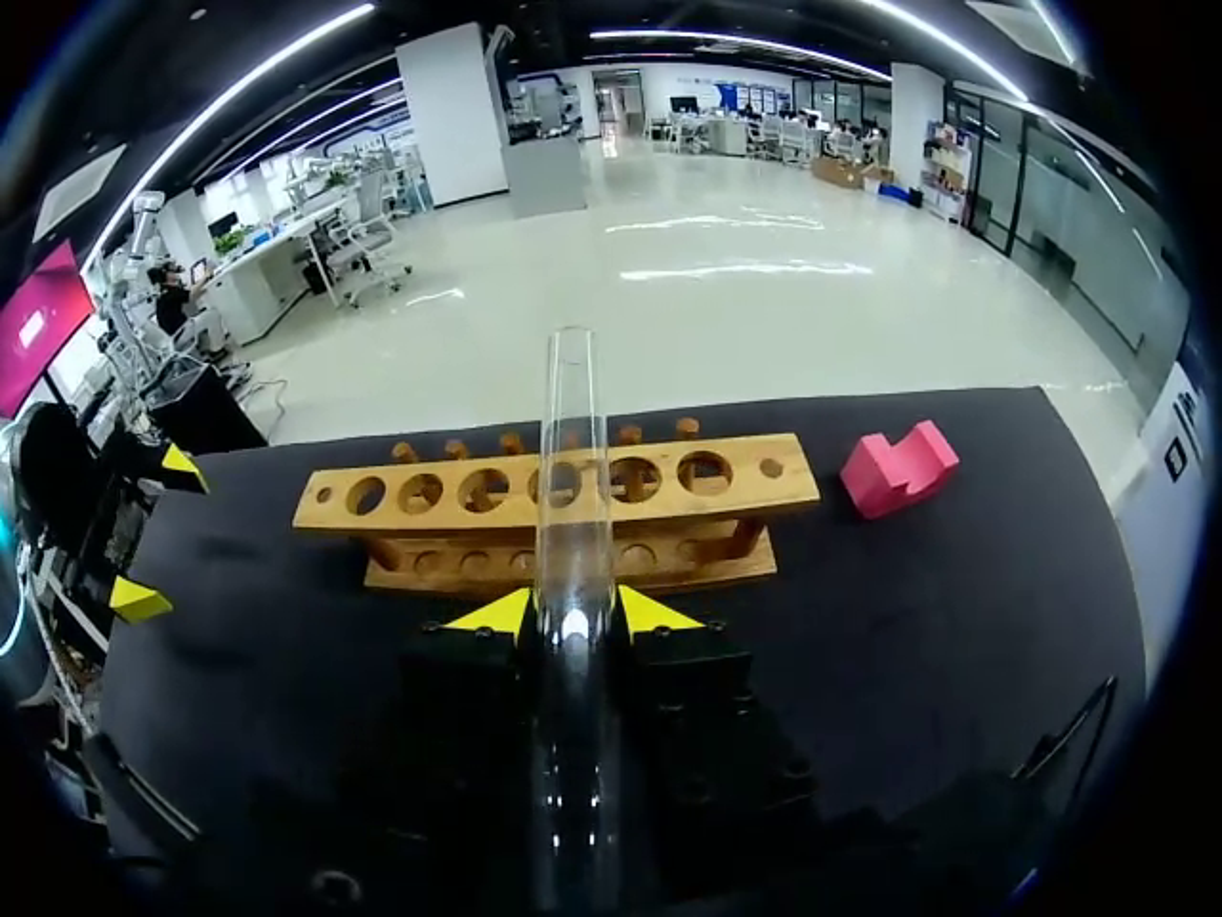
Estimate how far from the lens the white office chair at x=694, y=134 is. approx. 4716 mm
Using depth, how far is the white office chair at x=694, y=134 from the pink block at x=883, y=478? approx. 6781 mm
